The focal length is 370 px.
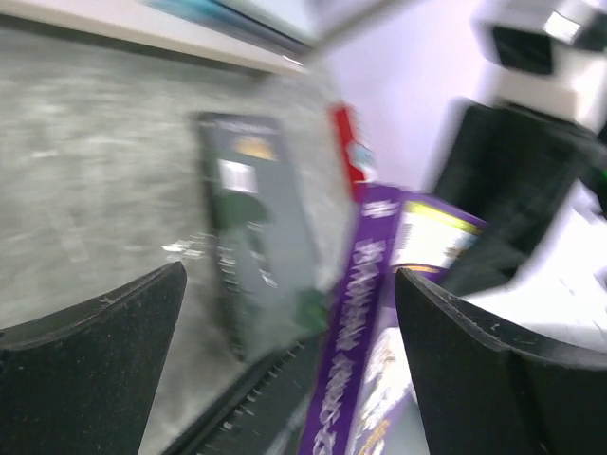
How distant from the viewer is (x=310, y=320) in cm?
45.7

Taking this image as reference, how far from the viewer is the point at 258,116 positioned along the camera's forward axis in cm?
48.8

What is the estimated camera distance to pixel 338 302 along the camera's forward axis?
0.167 m

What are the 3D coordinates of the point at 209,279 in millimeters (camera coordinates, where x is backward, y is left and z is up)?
(-384, 96, -51)

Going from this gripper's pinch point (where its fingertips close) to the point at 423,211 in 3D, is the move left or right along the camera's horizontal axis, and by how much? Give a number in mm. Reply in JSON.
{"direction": "right", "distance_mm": 60}

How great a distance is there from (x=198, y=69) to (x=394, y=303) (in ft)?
1.282

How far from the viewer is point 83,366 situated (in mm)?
83

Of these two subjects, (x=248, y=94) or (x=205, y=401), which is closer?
(x=205, y=401)

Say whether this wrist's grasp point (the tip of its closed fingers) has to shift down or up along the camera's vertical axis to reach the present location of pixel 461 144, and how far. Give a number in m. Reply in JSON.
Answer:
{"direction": "up", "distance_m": 0.069}

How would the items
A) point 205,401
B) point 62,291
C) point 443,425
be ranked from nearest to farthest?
point 443,425 < point 62,291 < point 205,401

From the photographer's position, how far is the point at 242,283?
37.5cm

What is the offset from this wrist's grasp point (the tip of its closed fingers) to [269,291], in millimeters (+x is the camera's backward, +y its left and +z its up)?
(-257, 29, -50)

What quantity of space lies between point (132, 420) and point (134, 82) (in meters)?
0.344

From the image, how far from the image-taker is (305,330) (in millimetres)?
446

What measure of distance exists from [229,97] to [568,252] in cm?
60.6

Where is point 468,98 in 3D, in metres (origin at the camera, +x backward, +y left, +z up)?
(-0.684, -0.308, 0.245)

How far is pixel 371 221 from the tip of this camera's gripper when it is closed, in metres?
0.042

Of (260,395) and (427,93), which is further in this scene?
(427,93)

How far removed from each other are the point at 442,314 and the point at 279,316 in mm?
328

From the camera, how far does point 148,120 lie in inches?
14.41

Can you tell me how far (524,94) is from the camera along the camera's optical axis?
8.38 inches

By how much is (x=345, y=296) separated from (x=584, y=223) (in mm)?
630

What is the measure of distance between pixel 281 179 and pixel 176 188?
0.453ft

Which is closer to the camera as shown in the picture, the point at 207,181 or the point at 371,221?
the point at 371,221

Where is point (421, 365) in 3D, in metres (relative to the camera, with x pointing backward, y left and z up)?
(-0.114, -0.037, -0.042)

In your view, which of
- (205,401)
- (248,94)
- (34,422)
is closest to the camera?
(34,422)

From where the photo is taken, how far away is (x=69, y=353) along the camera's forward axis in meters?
0.078
